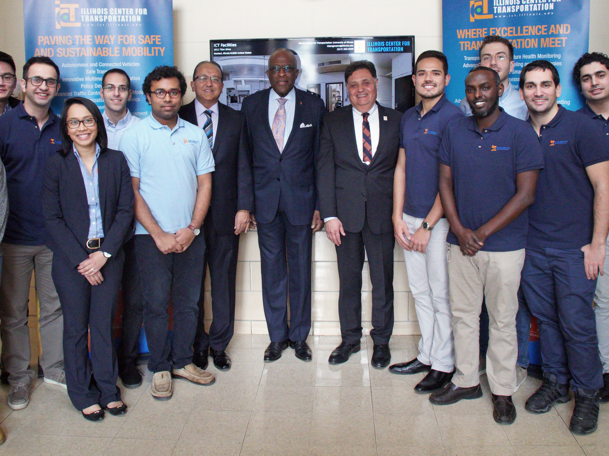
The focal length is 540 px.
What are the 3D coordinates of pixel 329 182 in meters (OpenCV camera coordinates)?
(0.16, -0.29, 3.38)

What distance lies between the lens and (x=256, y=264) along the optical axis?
4.10 m

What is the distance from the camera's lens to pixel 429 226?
3019 millimetres

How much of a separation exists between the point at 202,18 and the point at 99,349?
2456 millimetres

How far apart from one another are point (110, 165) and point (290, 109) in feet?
4.06

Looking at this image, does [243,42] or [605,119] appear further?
[243,42]

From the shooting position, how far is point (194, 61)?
4.00 m

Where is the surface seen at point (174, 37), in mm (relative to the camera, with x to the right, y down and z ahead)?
(-957, -1404, 3973)

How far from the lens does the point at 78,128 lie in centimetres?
273

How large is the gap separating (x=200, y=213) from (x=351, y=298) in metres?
1.14

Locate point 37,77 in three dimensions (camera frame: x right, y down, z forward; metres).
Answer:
(-1.49, -0.84, 3.03)

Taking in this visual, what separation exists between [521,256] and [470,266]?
25 centimetres

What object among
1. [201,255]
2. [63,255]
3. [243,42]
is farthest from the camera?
[243,42]

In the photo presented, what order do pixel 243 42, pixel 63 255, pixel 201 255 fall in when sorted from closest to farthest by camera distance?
pixel 63 255, pixel 201 255, pixel 243 42

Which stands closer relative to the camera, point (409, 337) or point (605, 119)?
point (605, 119)

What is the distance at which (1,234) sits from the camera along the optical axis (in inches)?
103

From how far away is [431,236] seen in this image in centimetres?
307

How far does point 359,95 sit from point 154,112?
1.23 metres

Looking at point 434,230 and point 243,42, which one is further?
point 243,42

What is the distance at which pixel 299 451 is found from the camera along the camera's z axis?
252 centimetres

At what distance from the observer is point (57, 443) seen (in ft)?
8.69

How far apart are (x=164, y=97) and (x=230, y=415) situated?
178 centimetres

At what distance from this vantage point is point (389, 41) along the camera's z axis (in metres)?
3.81
